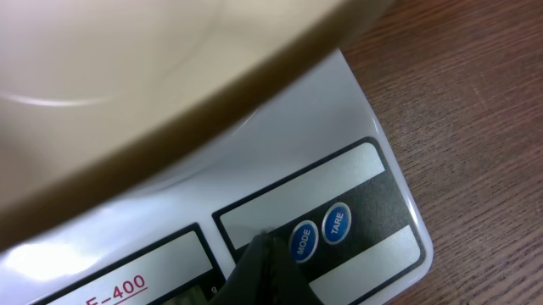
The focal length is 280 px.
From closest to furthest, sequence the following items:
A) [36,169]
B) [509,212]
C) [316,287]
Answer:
[36,169]
[316,287]
[509,212]

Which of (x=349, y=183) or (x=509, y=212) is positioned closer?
(x=349, y=183)

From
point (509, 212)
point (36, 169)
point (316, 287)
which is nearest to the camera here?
point (36, 169)

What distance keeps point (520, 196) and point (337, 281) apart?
0.357 ft

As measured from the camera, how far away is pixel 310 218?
101 mm

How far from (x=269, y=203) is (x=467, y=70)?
0.426ft

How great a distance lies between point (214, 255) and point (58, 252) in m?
0.048

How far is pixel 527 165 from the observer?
0.139m

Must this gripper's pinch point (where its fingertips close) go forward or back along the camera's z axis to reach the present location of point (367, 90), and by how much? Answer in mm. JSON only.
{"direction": "forward", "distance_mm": 39}

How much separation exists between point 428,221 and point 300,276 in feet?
0.292

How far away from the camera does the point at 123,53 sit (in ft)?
0.293

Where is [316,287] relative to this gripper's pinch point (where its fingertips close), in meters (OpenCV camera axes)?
(0.017, 0.015, 0.005)

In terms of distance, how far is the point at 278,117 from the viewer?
0.332 ft

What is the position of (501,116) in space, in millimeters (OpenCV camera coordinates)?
(120, -19, 142)

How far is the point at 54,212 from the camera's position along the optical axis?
8.3 centimetres

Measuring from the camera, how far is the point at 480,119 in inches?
5.52

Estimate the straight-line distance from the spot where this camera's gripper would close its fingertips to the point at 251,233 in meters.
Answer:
0.009

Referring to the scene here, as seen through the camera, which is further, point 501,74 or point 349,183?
point 501,74

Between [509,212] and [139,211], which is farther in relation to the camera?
[509,212]

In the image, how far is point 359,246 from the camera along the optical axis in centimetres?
10.4

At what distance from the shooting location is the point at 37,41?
8.5 centimetres

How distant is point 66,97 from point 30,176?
25mm

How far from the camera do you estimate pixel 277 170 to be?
0.326ft

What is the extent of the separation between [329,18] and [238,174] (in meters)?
0.091

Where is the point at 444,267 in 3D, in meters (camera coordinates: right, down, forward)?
(0.079, 0.052, 0.125)

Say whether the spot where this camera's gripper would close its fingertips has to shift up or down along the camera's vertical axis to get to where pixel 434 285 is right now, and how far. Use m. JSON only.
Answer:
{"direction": "down", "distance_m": 0.026}

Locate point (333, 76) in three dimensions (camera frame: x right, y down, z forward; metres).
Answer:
(0.024, -0.030, 0.108)
